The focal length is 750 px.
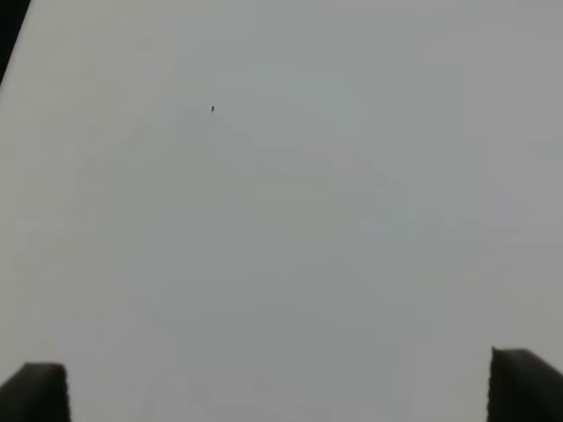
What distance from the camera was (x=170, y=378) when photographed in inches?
15.25

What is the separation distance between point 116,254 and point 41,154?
3.46 inches

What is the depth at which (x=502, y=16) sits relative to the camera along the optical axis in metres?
0.547

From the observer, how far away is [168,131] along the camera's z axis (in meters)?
0.474

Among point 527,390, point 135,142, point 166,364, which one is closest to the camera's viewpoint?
point 527,390

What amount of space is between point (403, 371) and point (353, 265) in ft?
0.217

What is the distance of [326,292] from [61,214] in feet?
0.525

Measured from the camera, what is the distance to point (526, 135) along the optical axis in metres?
0.488

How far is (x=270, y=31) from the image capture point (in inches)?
20.74

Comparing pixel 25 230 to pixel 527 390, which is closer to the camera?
pixel 527 390

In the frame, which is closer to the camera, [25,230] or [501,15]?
[25,230]

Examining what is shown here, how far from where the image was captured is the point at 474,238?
0.443 m

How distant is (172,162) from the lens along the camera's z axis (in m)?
0.461

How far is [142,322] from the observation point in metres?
0.403

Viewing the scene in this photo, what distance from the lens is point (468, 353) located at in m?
0.403

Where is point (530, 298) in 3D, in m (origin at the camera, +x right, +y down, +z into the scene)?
(0.137, 0.048, 0.423)

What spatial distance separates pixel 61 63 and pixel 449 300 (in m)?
0.292

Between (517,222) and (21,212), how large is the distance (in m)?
0.290

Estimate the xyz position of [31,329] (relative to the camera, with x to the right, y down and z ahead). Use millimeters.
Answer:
(-132, 63, 397)

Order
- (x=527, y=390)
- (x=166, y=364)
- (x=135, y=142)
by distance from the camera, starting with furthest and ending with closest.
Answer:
(x=135, y=142), (x=166, y=364), (x=527, y=390)

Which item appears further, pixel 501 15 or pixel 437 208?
pixel 501 15

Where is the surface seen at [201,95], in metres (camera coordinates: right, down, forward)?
(-0.053, -0.075, 0.491)

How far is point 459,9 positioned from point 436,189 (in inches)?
6.43
